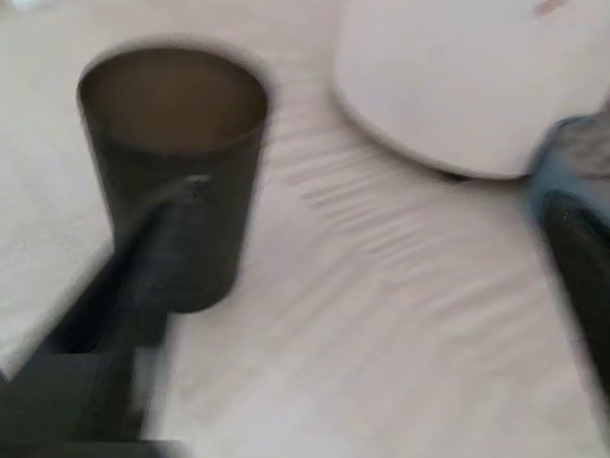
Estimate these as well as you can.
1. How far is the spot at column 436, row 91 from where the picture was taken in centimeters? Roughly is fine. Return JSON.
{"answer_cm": 35}
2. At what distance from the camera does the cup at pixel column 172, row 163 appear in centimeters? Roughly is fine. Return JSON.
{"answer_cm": 21}
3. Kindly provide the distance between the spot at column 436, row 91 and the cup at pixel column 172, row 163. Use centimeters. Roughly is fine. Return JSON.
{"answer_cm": 21}
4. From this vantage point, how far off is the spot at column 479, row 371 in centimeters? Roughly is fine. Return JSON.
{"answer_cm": 27}
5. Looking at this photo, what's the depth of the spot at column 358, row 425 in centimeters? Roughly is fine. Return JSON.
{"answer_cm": 25}
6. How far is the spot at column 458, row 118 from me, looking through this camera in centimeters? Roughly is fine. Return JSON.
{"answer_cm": 35}
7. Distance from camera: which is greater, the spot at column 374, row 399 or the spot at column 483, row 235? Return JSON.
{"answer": "spot at column 483, row 235"}
